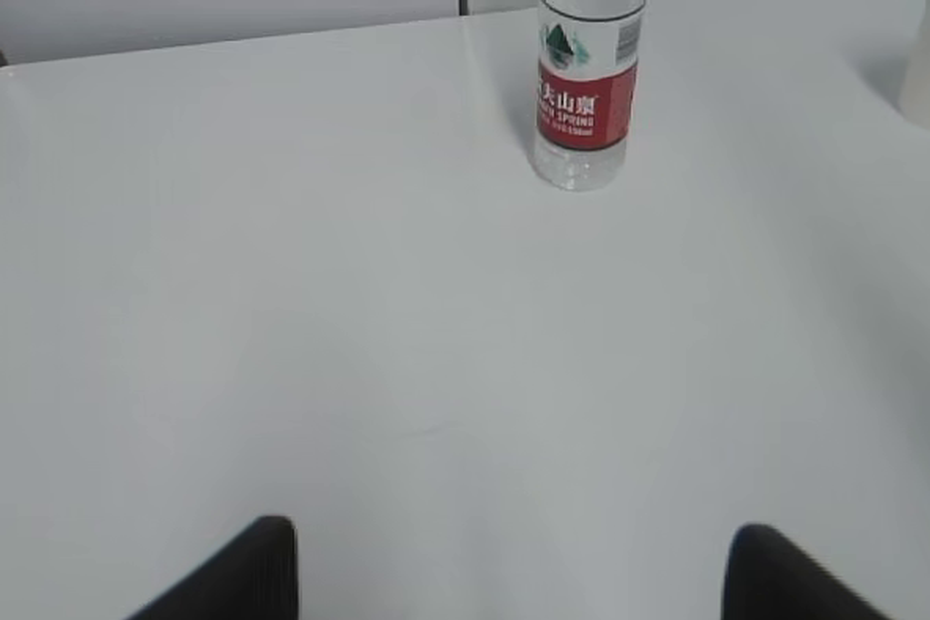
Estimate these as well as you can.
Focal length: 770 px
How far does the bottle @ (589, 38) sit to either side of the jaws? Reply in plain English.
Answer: Relative to the jaws, the side-to-side position of the bottle @ (589, 38) is 4.4cm to the right.
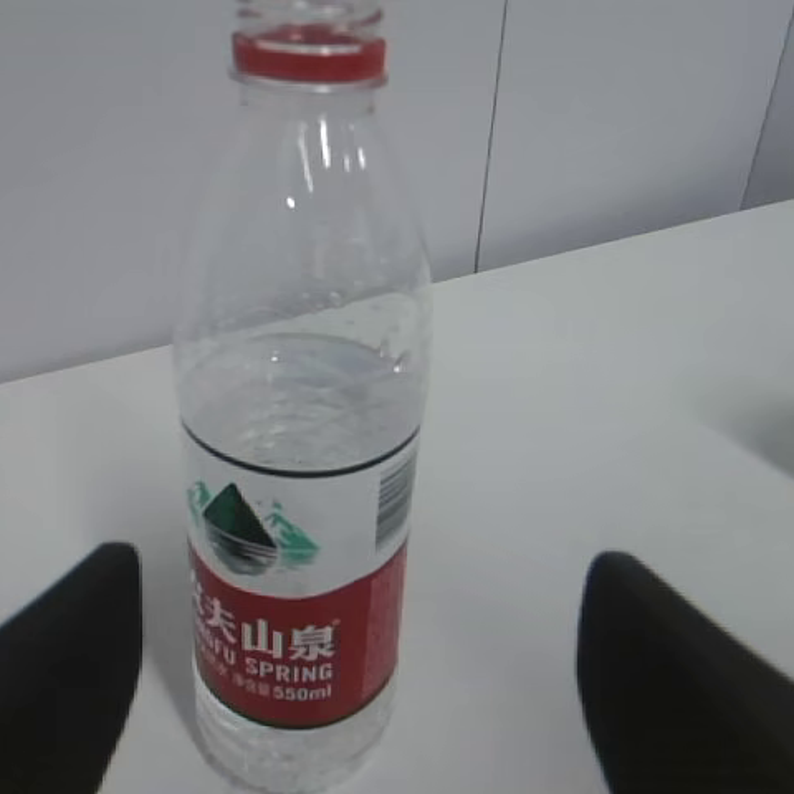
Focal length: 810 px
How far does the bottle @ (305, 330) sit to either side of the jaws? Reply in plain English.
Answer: Relative to the jaws, the side-to-side position of the bottle @ (305, 330) is 1.4cm to the left.
